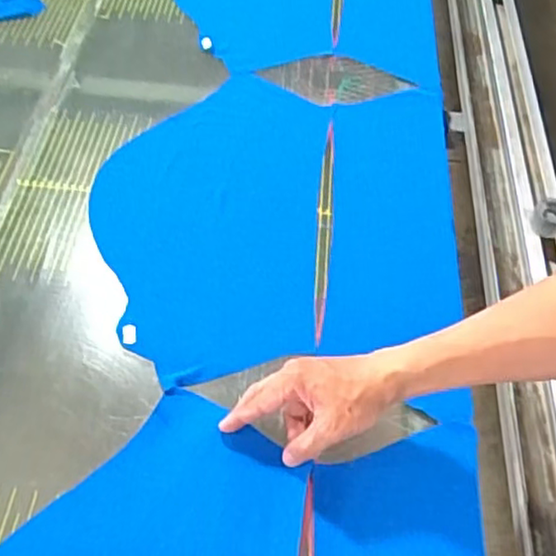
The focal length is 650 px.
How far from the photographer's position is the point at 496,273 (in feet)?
2.505

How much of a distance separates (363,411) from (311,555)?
135 millimetres

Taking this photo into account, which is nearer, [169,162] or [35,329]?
[35,329]

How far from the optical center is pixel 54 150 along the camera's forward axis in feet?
2.730

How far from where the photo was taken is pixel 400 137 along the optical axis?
35.38 inches

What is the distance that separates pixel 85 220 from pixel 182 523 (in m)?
0.371

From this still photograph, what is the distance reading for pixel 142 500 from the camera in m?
0.598

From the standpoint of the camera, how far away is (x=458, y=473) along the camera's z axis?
0.625 meters

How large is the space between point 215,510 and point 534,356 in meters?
0.303

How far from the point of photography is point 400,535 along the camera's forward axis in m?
0.599

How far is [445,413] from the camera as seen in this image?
0.656 metres

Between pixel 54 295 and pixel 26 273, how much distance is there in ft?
0.158

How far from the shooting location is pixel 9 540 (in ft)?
1.891

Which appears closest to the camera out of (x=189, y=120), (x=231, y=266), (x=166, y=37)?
(x=231, y=266)

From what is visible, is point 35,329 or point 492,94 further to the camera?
point 492,94

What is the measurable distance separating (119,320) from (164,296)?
0.057 meters

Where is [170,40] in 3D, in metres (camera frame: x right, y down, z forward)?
(-0.165, -0.366, 0.971)

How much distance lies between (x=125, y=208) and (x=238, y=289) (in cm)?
17.5

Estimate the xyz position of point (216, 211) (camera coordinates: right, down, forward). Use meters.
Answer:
(-0.076, -0.083, 0.800)

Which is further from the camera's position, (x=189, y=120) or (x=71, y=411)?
(x=189, y=120)

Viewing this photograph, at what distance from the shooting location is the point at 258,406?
23.60 inches

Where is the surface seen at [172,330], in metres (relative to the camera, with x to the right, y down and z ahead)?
(-0.114, 0.056, 0.700)

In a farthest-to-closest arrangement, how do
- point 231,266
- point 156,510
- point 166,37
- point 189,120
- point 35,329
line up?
point 166,37 → point 189,120 → point 231,266 → point 35,329 → point 156,510
